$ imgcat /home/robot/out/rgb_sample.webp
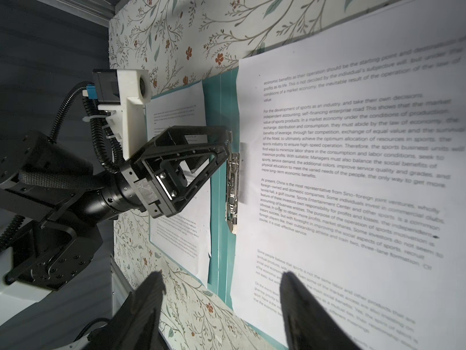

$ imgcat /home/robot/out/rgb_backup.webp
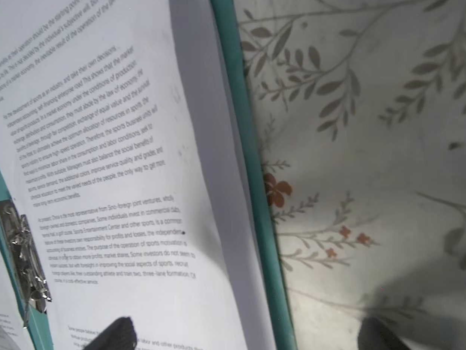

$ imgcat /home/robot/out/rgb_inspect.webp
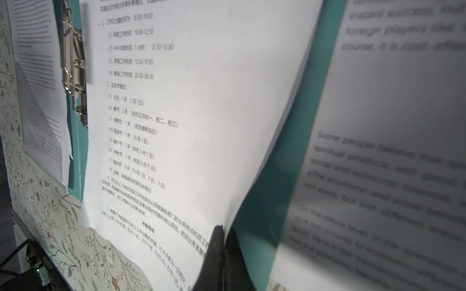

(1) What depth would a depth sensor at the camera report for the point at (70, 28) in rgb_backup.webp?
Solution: Looks like 0.143 metres.
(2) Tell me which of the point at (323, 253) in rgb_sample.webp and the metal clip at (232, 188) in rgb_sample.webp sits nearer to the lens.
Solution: The point at (323, 253) in rgb_sample.webp.
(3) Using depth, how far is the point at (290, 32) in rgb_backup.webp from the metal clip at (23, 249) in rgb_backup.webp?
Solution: That's roughly 0.250 metres.
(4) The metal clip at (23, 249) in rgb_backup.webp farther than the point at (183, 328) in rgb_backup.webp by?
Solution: Just about 0.073 metres.
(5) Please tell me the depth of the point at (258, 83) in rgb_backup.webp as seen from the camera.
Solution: 0.101 metres or so.
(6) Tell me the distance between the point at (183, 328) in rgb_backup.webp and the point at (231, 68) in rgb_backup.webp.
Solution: Roughly 0.130 metres in a straight line.
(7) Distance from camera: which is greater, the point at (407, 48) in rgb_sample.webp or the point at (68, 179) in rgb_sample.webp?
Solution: Probably the point at (68, 179) in rgb_sample.webp.
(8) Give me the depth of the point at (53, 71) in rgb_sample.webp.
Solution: About 0.496 metres from the camera.
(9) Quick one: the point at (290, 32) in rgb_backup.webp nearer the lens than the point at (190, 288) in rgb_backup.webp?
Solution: yep
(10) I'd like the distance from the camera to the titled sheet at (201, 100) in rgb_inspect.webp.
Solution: Somewhere near 0.101 metres.
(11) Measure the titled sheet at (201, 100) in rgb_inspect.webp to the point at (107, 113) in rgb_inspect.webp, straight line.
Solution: I get 0.109 metres.
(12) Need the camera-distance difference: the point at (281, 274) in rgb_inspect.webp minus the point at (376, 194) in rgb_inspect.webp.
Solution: Approximately 0.025 metres.
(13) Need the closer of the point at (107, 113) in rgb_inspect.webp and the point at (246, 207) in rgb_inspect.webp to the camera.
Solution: The point at (246, 207) in rgb_inspect.webp is nearer the lens.
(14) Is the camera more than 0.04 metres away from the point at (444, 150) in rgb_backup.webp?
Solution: yep
